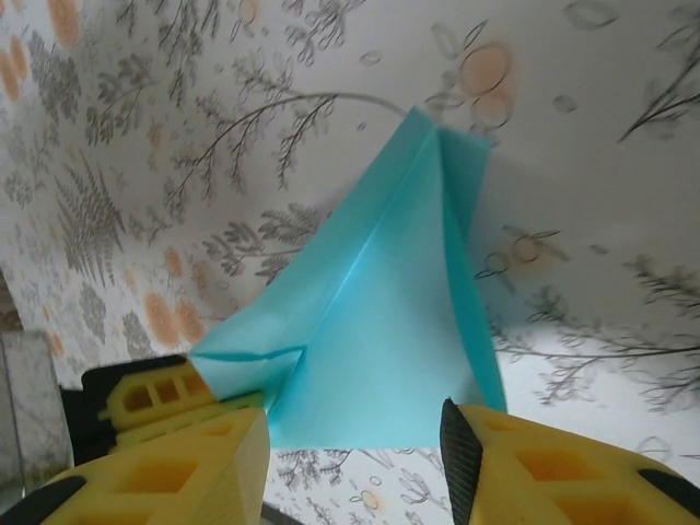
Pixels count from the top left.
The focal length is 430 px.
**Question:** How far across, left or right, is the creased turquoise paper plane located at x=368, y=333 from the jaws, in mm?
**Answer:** 4mm right

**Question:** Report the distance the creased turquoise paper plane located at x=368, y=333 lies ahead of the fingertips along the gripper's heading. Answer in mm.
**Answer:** 54mm

